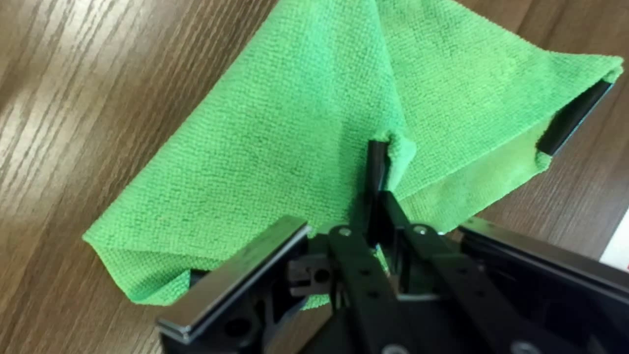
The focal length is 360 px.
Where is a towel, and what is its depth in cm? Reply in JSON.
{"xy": [398, 72], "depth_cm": 18.7}
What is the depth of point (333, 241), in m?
0.119
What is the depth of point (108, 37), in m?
0.151
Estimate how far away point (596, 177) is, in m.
0.255
